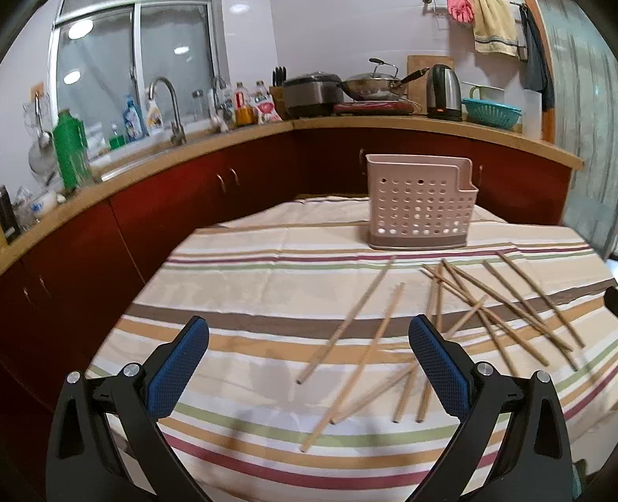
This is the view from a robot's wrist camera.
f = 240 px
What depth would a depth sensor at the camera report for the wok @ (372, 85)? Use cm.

82.9 cm.

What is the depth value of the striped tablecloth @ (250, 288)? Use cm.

About 34.9 cm.

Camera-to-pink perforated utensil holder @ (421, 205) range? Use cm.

About 33.6 cm.

